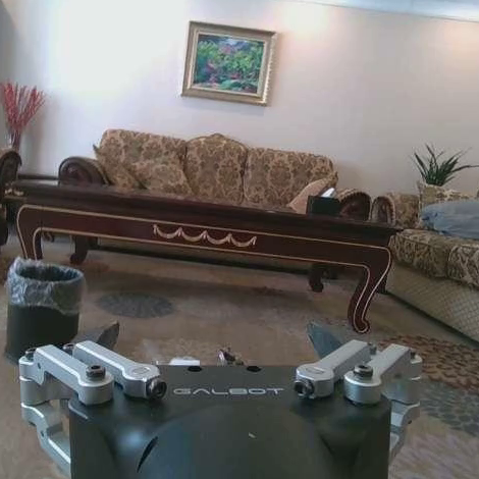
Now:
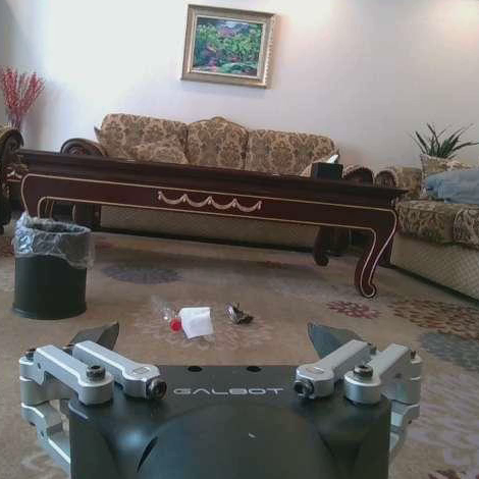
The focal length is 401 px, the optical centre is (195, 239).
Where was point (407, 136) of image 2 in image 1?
[405, 157]
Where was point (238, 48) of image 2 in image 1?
[239, 65]
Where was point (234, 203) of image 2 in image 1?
[229, 238]
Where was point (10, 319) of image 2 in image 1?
[1, 367]
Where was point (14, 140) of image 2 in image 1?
[12, 160]
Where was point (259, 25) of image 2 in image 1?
[260, 43]
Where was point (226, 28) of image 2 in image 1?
[227, 45]
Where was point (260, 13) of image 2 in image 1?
[261, 31]
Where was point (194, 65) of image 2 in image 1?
[194, 82]
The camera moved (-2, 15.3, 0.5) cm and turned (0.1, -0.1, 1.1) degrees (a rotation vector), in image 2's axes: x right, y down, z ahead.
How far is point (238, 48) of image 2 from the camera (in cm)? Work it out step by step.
In image 1: (239, 65)
Lens distortion: small
Corrected for the turn = (239, 65) rotated by (-0.1, 0.1, -1.1) degrees = (236, 65)
Disparity in y = 65 - 48 = 17 px
Pixels from centre = 65 - 239 = -174 px
Depth = (focal length * move down - pixels from centre * move ahead) / disparity = (401 * 15.3 - (-174) * 0.5) / 17 = (6135.3 - (-87)) / 17 = 6222.3 / 17 = 366.0 cm
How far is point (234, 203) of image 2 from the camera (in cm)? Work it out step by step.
In image 1: (229, 238)
Lens distortion: small
Corrected for the turn = (229, 238) rotated by (-0.1, 0.1, -1.1) degrees = (230, 238)
Disparity in y = 238 - 203 = 35 px
Pixels from centre = 238 - 239 = -1 px
Depth = (focal length * move down - pixels from centre * move ahead) / disparity = (401 * 15.3 - (-1) * 0.5) / 35 = (6135.3 - (-0.5)) / 35 = 6135.8 / 35 = 175.3 cm
